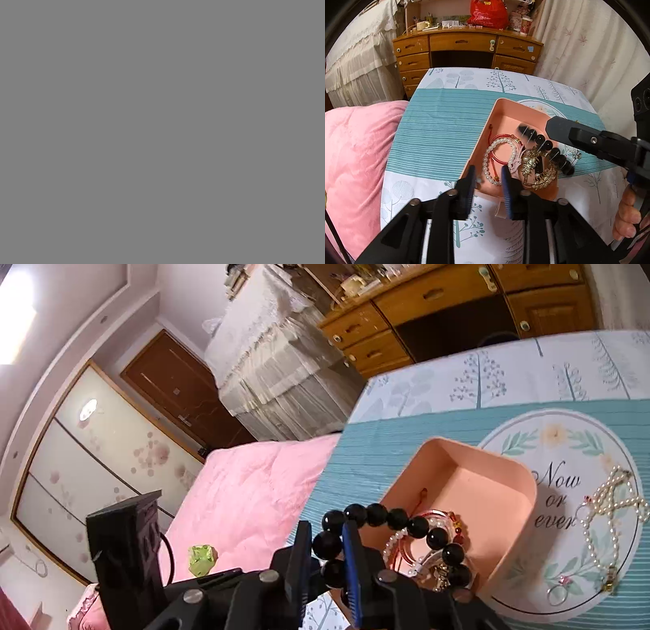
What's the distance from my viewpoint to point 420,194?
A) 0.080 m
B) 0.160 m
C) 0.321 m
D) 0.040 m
B) 0.160 m
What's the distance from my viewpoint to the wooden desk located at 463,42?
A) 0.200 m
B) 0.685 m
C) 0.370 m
B) 0.685 m
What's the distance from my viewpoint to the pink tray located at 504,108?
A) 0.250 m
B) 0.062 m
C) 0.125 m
A) 0.250 m
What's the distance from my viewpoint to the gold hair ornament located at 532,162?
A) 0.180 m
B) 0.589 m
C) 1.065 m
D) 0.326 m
A) 0.180 m
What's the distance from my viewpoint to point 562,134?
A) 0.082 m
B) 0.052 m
A) 0.082 m
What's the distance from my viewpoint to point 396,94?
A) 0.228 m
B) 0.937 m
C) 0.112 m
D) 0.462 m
B) 0.937 m
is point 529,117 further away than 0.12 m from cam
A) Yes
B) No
A) Yes
